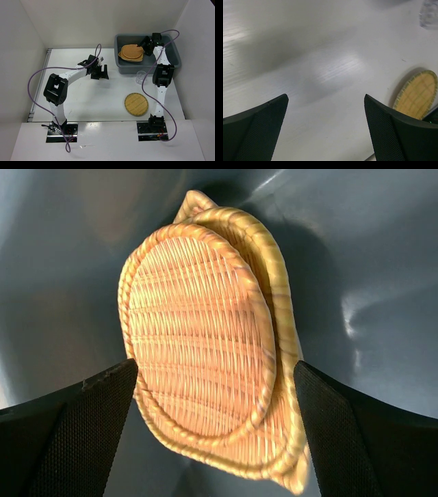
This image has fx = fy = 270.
- Find the distance between the stacked plates at (198, 339) and the camera. Tell me briefly.
- Around 212 millimetres.
- How far back from the lens is point (352, 379)? Tell me briefly.
- The depth is 205 millimetres.
- In this picture, how far from the camera is point (368, 430)? Tell me briefly.
- The depth is 71 millimetres.
- What's the depth to point (146, 344)? Tell me briefly.
- Depth: 261 millimetres.
- what is distance between point (347, 198) and the stacked plates at (198, 339)
Tell me briefly.
- Looks like 146 millimetres.
- Taking depth into account, what's the distance between point (352, 379) and point (196, 426)? Tell me briefly.
- Best guess: 133 millimetres.
